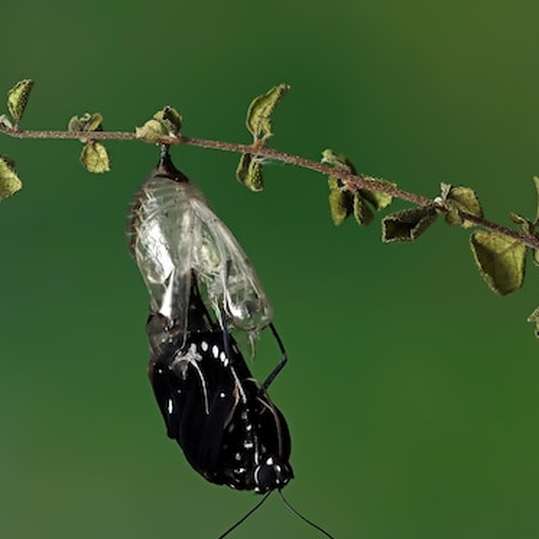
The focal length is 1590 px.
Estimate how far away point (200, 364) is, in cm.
16.3
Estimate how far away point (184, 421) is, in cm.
16.2
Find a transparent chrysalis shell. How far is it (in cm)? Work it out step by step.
Location: (191, 253)
Opposite edges: (142, 185), (253, 337)
Apparent span = √((253 − 142)² + (337 − 185)²) = 188 px
Real span ≈ 2.0 cm
Distance = focal length × real span ÷ apparent span = 1590 × 2.0 ÷ 188 = 16.9 cm
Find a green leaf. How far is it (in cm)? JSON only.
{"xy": [499, 260], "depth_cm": 14.4}
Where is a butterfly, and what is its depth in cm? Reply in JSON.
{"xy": [221, 409], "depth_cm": 16.0}
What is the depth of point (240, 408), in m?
0.161
